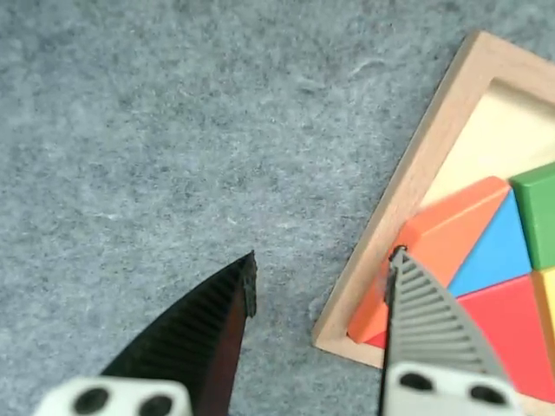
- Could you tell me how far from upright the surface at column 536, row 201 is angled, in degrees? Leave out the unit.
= 88
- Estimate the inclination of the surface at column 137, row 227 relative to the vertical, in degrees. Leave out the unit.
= 90
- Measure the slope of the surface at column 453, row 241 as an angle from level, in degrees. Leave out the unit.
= 16
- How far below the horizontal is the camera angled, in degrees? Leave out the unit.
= 68
